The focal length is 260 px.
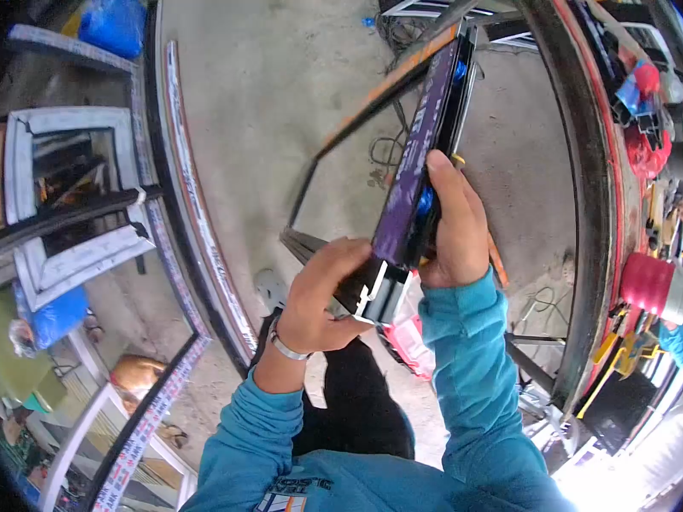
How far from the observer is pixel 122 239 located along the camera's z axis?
636mm

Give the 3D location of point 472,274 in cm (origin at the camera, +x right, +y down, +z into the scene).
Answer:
(10.4, 1.5, 19.2)

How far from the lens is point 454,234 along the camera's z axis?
185 mm

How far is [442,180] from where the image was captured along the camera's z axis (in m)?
0.182

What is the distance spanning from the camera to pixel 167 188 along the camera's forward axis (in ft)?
2.643

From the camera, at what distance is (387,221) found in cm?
21.9

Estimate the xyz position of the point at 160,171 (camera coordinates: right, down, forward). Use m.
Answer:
(-0.687, -0.315, 0.786)

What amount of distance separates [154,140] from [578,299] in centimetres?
138.8

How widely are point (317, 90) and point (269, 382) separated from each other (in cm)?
93.5

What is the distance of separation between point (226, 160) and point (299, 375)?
2.676 ft

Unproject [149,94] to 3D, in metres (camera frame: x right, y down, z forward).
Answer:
(-0.775, -0.636, 0.687)

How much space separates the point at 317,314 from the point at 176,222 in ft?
2.825

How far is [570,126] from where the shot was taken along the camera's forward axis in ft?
1.004

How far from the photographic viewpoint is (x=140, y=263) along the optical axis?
2.686ft

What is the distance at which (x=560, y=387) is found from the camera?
0.479 metres

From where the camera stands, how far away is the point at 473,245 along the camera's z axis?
18.6 cm

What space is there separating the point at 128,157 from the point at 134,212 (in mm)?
196
